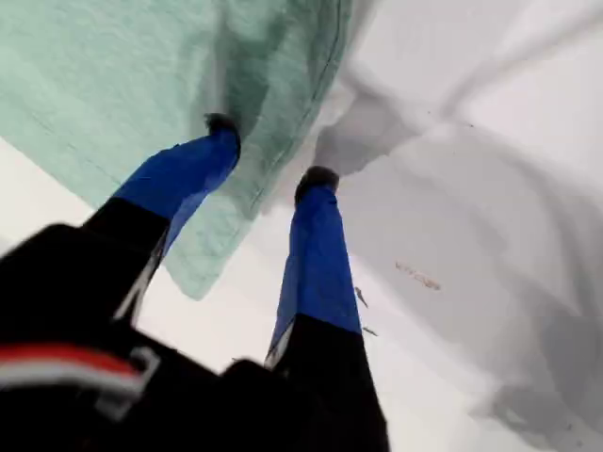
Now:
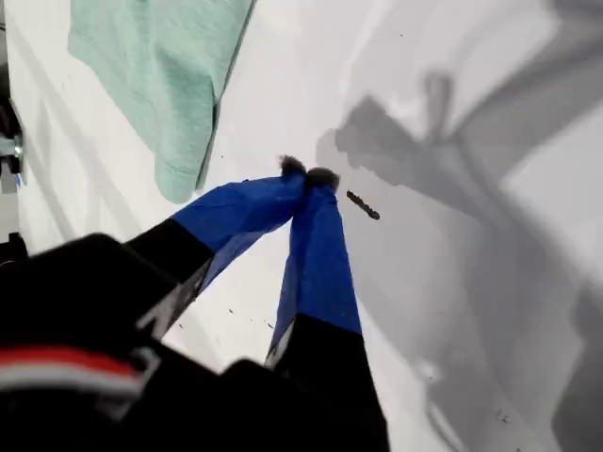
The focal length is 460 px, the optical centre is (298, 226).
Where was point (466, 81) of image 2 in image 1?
[554, 168]
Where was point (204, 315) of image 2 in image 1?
[217, 356]
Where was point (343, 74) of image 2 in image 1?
[401, 157]
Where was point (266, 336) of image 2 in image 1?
hidden
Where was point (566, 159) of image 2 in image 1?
out of view
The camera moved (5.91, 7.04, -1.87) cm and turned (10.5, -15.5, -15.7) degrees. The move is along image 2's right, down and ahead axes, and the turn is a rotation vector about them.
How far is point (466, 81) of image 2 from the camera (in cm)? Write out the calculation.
Match in image 1: (554, 168)
Lens distortion: small
Without the rotation = (554, 168) rotated by (-10.5, 15.5, 15.7) degrees = (749, 357)
Disparity in x = 749 − 466 = 283 px
Pixels from centre = 749 − 298 = 451 px
Depth = (focal length × move right − pixels from centre × move ahead) ÷ disparity = (460 × 5.91 − 451 × (-1.87)) ÷ 283 = (2718.6 − (-843.37)) ÷ 283 = 3561.97 ÷ 283 = 12.6 cm
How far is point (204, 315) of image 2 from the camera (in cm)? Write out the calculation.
Match in image 1: (217, 356)
Lens distortion: small
Without the rotation = (217, 356) rotated by (-10.5, 15.5, 15.7) degrees = (294, 437)
Disparity in y = 437 − 315 = 122 px
Pixels from centre = 437 − 226 = 211 px
Depth = (focal length × move down − pixels from centre × move ahead) ÷ disparity = (460 × 7.04 − 211 × (-1.87)) ÷ 122 = (3238.4 − (-394.57)) ÷ 122 = 3632.97 ÷ 122 = 29.8 cm
